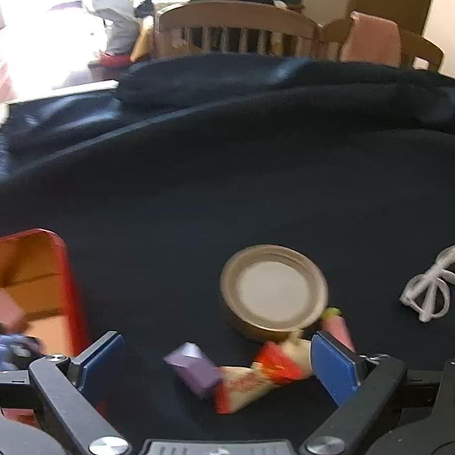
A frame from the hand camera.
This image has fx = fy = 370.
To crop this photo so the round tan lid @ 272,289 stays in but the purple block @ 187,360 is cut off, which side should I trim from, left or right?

left

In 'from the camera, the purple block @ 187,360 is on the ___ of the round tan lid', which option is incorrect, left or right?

right

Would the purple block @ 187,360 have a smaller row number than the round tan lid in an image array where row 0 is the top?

no

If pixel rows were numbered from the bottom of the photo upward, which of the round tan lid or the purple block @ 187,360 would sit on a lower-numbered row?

the purple block

